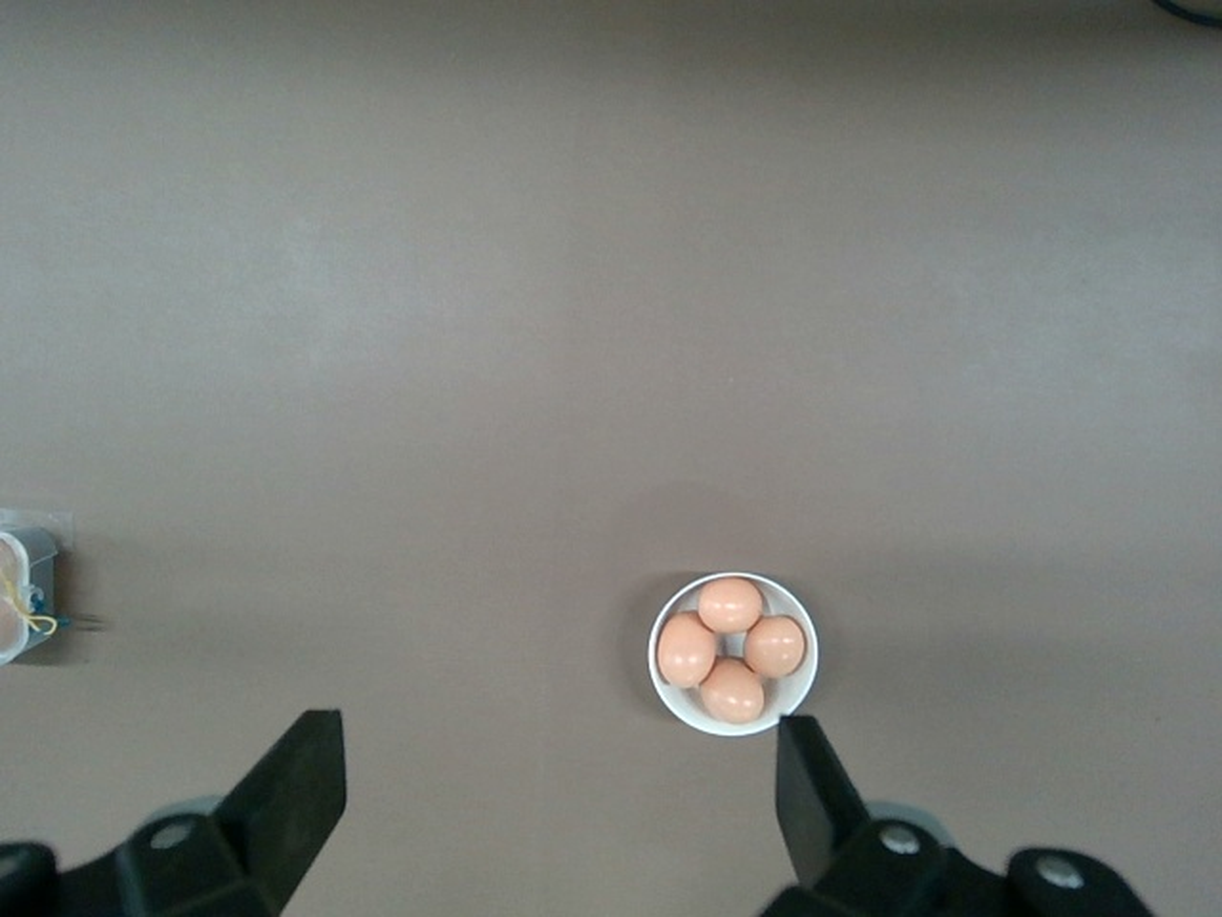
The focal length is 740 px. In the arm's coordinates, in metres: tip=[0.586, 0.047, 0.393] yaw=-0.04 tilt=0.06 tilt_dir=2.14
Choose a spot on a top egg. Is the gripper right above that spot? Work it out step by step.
Top egg: pixel (732, 602)
Where the gripper would land: (614, 505)
Gap right in the image: about 0.083 m
Gap up in the image: about -0.062 m
Image right, in the arm's axes = (cos(yaw), sin(yaw)) = (cos(-0.04), sin(-0.04)) = (0.999, -0.040)
Image up, in the arm's axes = (-sin(yaw), cos(yaw)) = (0.040, 0.999)
Move = gap right * image right + gap up * image up = 0.083 * (0.999, -0.040) + (-0.062) * (0.040, 0.999) = (0.080, -0.065) m
New position = tip + move = (0.586, 0.047) + (0.080, -0.065) = (0.666, -0.018) m
Distance to move = sqrt(0.080^2 + (-0.065)^2) = 0.103 m
Lined up (within 0.02 m)? 0.103 >= 0.02, so no
